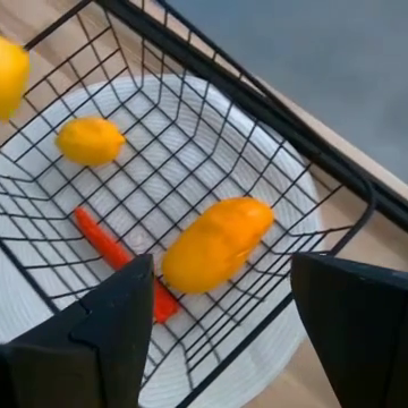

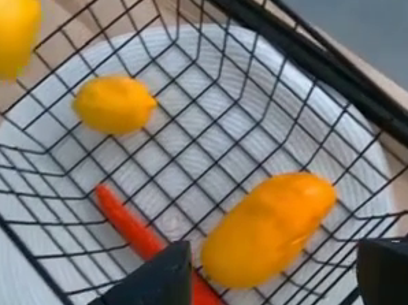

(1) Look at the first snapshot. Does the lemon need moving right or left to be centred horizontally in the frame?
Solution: right
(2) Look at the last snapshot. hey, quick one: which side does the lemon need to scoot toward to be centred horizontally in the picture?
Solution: right
